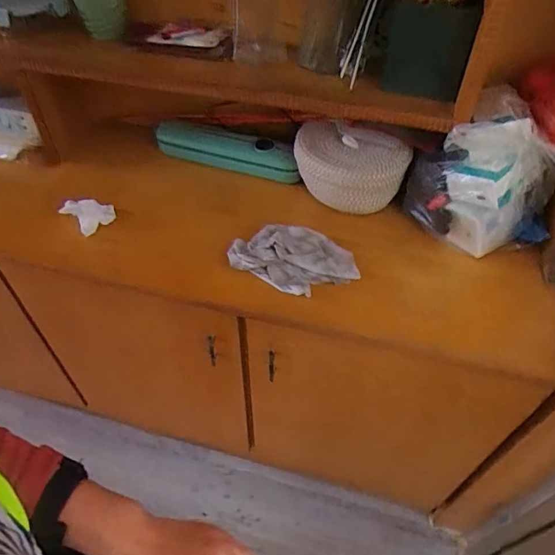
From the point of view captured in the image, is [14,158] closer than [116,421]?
Yes

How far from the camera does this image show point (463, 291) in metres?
0.718

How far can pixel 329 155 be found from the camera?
820 mm

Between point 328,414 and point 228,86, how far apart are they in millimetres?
650

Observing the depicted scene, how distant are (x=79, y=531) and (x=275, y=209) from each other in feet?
1.997

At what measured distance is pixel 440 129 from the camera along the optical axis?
66.9 cm

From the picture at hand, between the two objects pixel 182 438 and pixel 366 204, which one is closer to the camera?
pixel 366 204

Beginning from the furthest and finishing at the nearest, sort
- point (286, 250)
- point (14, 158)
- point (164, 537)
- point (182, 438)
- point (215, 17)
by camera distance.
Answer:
point (182, 438)
point (14, 158)
point (215, 17)
point (286, 250)
point (164, 537)

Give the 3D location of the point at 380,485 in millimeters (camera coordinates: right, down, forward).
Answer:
(260, 525, 1159)

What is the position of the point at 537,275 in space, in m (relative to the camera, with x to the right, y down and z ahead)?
(0.407, -0.004, 0.717)

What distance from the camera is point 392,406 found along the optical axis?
830 millimetres

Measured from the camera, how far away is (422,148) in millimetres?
758

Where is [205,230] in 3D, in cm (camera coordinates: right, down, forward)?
(-13.0, -8.5, 83.4)

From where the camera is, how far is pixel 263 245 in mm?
758

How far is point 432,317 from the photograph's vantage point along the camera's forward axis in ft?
2.279

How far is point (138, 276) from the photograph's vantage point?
0.787 metres

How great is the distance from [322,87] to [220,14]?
0.780 feet

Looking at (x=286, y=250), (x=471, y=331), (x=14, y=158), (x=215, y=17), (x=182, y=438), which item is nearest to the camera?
(x=471, y=331)

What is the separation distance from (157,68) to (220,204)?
0.827 feet

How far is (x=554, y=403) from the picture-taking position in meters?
0.675

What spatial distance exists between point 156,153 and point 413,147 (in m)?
0.561

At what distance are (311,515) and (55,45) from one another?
1.226m
